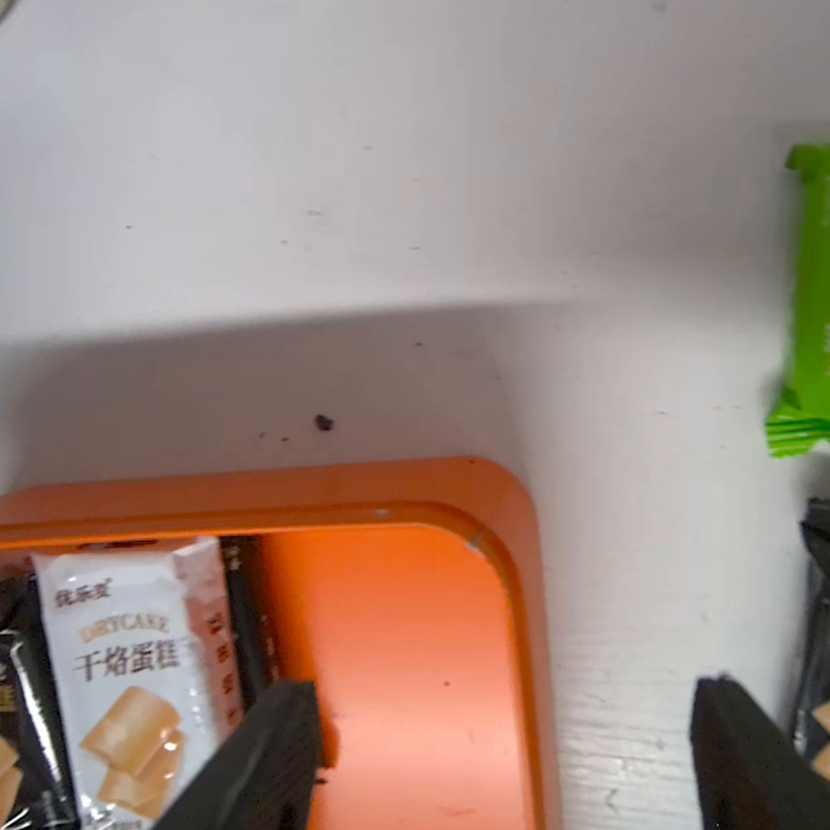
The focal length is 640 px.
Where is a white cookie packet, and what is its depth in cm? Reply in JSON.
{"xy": [137, 635], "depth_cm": 17.0}
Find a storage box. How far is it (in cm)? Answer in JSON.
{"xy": [404, 548], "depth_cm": 19.4}
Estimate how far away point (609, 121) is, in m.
0.19
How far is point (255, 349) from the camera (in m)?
0.20
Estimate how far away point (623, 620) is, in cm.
18.9
